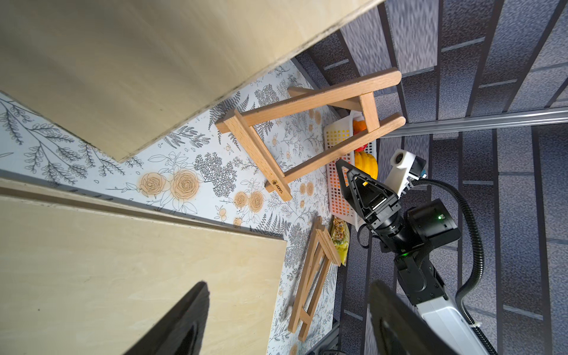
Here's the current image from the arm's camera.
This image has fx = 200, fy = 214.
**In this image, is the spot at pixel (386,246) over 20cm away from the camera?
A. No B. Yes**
B

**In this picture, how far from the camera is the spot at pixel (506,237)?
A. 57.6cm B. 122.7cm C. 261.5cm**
A

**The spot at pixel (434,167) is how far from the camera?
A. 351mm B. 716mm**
B

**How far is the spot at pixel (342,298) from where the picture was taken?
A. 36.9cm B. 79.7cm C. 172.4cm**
B

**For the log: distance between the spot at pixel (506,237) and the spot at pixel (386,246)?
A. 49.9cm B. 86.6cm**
A

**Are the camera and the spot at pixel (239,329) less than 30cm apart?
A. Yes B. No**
B

